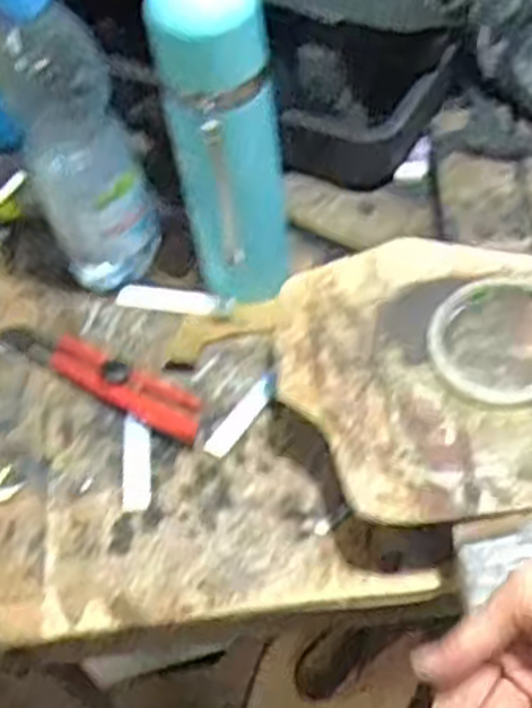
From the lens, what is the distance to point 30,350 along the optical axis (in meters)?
0.725

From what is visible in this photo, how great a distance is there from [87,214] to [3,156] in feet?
0.595

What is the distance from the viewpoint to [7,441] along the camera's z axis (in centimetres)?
68.0

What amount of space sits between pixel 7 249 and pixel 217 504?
28.4 centimetres

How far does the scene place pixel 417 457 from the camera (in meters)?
0.563

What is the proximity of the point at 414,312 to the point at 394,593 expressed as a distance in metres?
0.177

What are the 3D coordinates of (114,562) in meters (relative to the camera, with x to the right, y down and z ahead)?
(-0.095, 0.131, 0.615)

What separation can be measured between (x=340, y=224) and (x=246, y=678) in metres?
0.888

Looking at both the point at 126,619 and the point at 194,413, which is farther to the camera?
the point at 194,413

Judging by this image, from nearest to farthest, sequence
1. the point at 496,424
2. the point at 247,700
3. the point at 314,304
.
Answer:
1. the point at 496,424
2. the point at 314,304
3. the point at 247,700

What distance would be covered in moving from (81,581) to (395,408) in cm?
22.1

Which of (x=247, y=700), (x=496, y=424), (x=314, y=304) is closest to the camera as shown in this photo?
(x=496, y=424)

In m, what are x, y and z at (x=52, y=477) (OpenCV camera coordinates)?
(-0.141, 0.082, 0.656)

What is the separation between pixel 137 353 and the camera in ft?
2.343

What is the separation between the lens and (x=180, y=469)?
2.137 ft

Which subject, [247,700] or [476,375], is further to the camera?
[247,700]

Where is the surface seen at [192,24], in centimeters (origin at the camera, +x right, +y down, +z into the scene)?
(-3.9, -17.6, 54.7)

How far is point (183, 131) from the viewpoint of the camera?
2.035 feet

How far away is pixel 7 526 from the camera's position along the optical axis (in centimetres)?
63.8

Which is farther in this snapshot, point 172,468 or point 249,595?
point 172,468

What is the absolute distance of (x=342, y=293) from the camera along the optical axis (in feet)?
2.118

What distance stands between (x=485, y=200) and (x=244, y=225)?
0.590ft

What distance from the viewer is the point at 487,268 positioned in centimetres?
64.1
